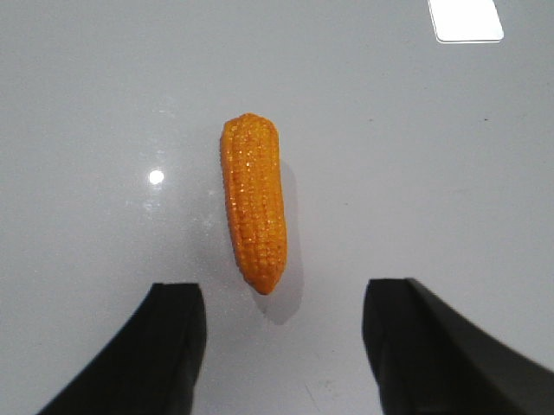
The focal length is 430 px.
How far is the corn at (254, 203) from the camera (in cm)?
31.6
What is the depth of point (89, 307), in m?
0.301
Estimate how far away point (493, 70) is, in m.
0.396
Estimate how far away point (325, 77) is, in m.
0.392
